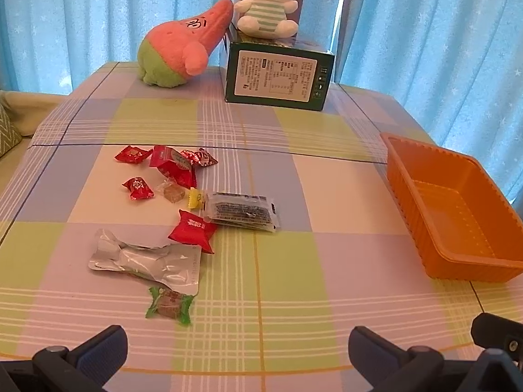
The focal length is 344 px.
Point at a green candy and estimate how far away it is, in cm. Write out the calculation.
Location: (169, 305)
Edge pixels: (152, 302), (189, 310)
Span in pixels = √((189 - 152)² + (310 - 302)²) = 38 px
True span ≈ 3.6 cm
Depth = focal length · true span / span in pixels = 344 · 3.6 / 38 = 32.6 cm
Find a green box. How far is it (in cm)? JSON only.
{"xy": [277, 75], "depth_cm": 60.2}
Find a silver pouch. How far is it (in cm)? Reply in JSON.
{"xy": [147, 262], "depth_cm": 32.3}
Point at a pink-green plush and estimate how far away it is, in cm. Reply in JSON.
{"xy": [182, 48], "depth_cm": 59.5}
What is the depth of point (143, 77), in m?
0.654
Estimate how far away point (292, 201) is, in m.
0.446
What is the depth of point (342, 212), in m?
0.445
